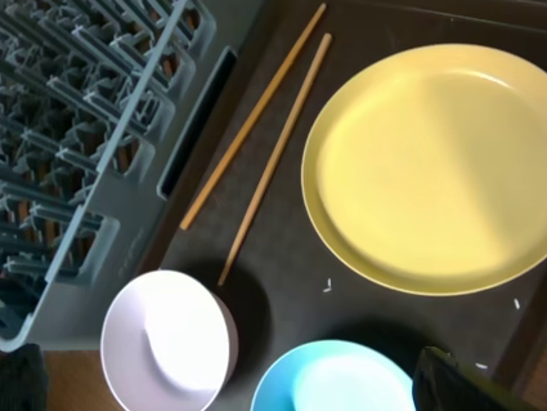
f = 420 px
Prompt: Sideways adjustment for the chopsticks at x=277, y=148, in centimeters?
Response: 4.3 centimeters to the right

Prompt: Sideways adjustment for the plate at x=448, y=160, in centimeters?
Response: 16.4 centimeters to the right

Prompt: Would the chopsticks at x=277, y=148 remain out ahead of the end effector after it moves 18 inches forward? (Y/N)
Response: N

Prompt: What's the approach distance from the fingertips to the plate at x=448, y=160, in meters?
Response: Roughly 0.232 meters

